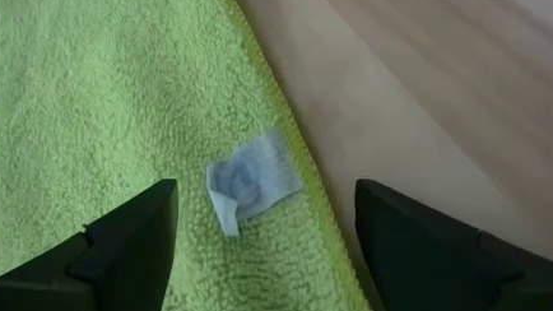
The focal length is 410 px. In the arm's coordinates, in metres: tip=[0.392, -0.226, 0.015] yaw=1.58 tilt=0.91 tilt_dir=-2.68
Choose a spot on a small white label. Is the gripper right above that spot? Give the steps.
Small white label: pixel (250, 177)
Going straight down, the gripper lands at: (278, 202)
Gap right in the image ≈ -0.008 m
Gap up in the image ≈ 0.009 m
Image right, in the arm's axes = (cos(yaw), sin(yaw)) = (cos(1.58), sin(1.58)) = (-0.009, 1.000)
Image up, in the arm's axes = (-sin(yaw), cos(yaw)) = (-1.000, -0.009)
Move = gap right · image right + gap up · image up = -0.008 · (-0.009, 1.000) + 0.009 · (-1.000, -0.009) = (-0.009, -0.008) m
Target = tip + move = (0.392, -0.226) + (-0.009, -0.008) = (0.383, -0.234) m
Length of the move = √((-0.009)² + (-0.008)²) = 0.012 m
Lined up (within 0.02 m)? 0.012 < 0.02, so yes
